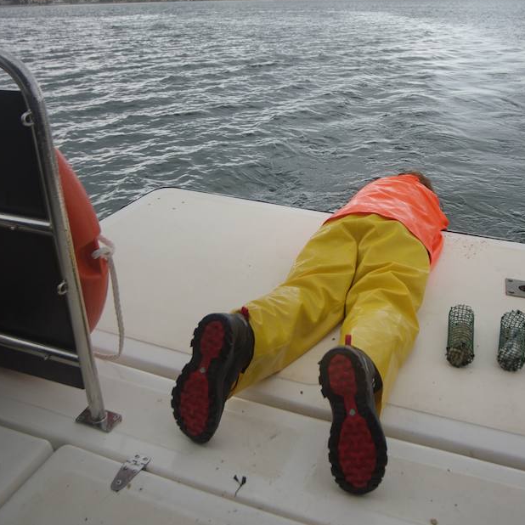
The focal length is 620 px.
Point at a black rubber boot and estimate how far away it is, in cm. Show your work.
Position in the image: (353, 419)
Endpoints: (344, 346), (363, 493)
Span in pixels = √((363 − 344)² + (493 − 346)²) = 148 px
Real span ≈ 30.2 cm
Depth = focal length × real span ÷ span in pixels = 620 × 30.2 ÷ 148 = 126.5 cm
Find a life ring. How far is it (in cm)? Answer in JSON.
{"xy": [77, 222], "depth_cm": 133.4}
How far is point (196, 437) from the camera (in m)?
1.35
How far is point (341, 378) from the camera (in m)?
1.28
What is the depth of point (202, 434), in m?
1.34
